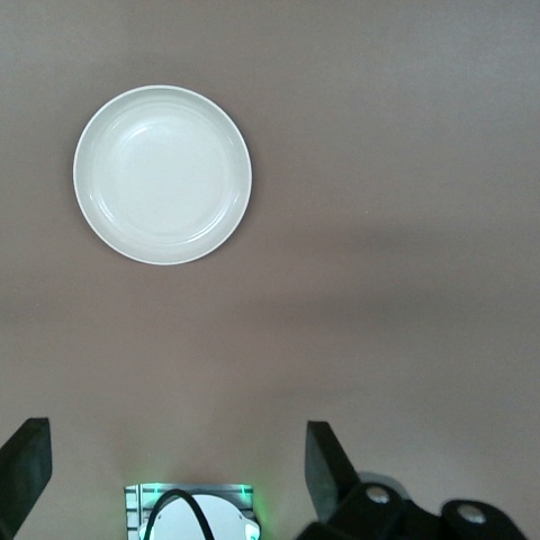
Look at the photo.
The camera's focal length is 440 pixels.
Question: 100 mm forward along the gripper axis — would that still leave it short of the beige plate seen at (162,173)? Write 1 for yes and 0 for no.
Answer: 1

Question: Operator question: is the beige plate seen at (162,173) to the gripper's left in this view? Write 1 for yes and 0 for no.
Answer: 1

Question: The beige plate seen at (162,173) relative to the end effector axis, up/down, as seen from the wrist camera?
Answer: It's 133 mm up.

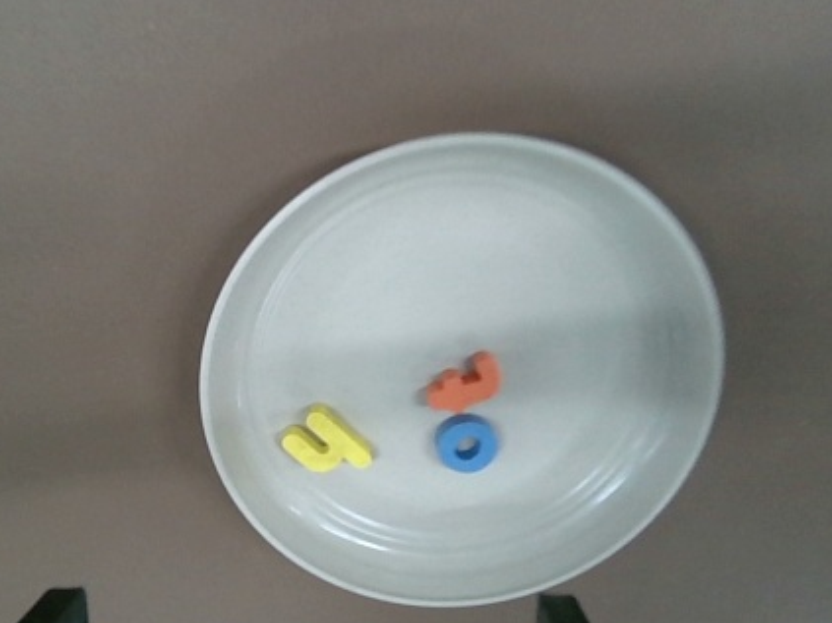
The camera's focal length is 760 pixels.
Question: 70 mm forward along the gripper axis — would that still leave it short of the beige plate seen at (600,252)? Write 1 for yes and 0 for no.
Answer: 1

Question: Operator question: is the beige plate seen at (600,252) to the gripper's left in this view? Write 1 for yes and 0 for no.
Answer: 0

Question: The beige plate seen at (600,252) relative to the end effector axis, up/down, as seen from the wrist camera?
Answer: It's 75 mm up.

